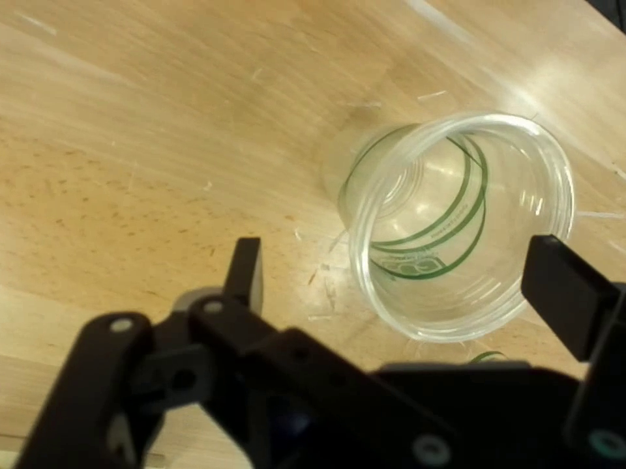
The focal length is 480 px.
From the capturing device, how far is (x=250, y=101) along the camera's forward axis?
0.258 metres

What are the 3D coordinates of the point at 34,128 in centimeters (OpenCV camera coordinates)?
(-13.7, -5.2, 23.6)

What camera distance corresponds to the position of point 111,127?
0.804 feet

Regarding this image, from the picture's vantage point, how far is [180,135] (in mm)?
255

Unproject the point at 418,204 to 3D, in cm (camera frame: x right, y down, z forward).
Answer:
(6.7, -1.9, 29.9)

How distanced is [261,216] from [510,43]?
0.184 meters

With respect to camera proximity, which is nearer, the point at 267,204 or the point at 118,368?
the point at 118,368

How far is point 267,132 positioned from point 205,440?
0.220 metres

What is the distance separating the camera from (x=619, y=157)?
1.122 ft

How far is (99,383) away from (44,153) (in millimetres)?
193

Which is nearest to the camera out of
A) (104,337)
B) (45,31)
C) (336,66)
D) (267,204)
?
(104,337)

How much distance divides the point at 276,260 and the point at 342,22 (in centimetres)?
14.3

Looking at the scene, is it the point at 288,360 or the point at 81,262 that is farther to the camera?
the point at 81,262

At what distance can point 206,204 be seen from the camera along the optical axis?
0.274 m

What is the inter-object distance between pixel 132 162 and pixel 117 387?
0.188 m

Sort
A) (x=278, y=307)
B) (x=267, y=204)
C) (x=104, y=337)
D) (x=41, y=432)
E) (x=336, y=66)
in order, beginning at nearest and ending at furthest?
(x=41, y=432)
(x=104, y=337)
(x=336, y=66)
(x=267, y=204)
(x=278, y=307)

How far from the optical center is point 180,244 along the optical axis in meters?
0.279

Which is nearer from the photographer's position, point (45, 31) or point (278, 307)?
point (45, 31)

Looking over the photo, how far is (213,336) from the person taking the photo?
0.342 ft

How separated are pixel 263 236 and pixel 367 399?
0.712ft

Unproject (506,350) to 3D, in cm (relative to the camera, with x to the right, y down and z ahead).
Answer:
(15.8, 9.5, 38.6)

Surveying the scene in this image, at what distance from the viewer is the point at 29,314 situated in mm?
270

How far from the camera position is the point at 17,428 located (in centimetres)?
29.5
